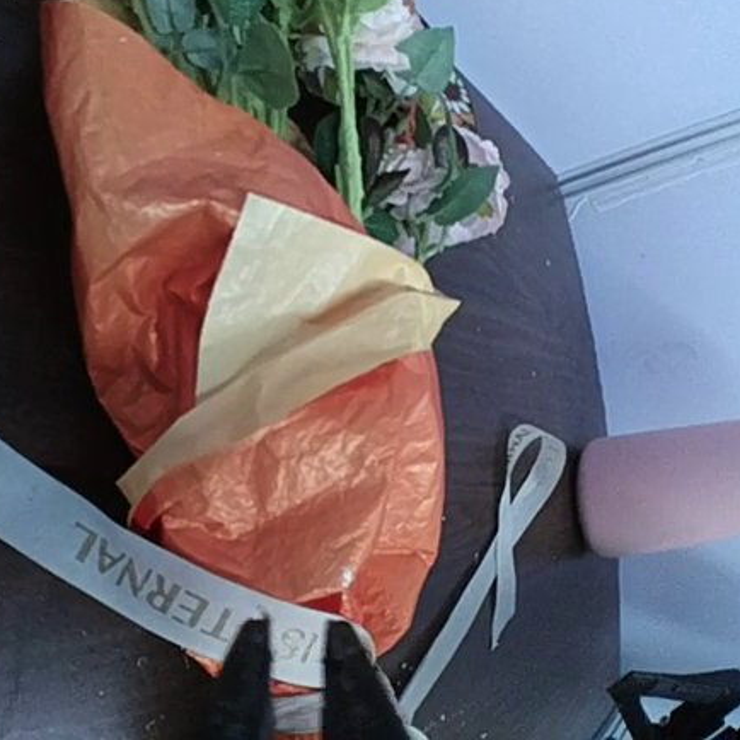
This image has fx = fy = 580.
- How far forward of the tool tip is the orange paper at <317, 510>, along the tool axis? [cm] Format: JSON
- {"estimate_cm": 6.4}
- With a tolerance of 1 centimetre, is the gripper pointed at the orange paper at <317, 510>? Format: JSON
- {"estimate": false}
